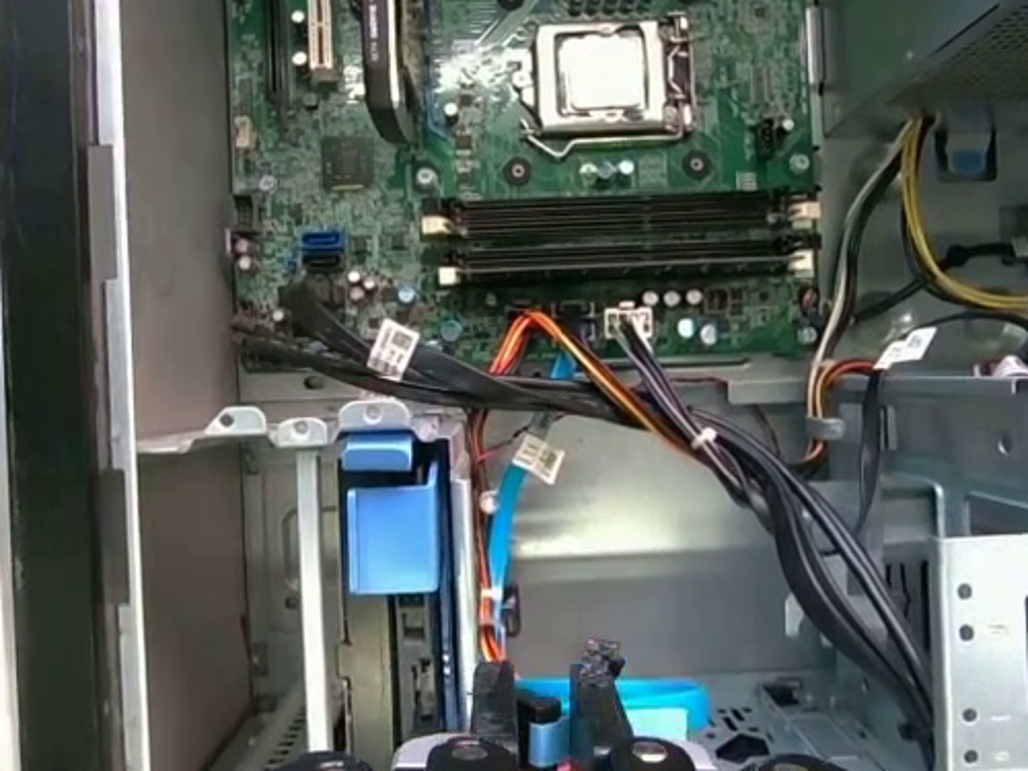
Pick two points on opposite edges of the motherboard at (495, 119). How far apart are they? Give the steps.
Physical size ≈ 24.4 cm
Opposite edges: (233, 119), (809, 119)
Size in the image = 809 - 233 = 576 px
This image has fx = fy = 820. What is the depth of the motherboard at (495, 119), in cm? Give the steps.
Depth = focal length · physical size / size in the image = 820 · 24.4 / 576 = 34.7 cm
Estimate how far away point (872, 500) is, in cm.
27.7
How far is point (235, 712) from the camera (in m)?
0.315
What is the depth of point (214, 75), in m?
0.332
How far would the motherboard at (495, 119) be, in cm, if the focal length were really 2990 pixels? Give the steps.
Depth = focal length · physical size / size in the image = 2990 · 24.4 / 576 = 126.7 cm
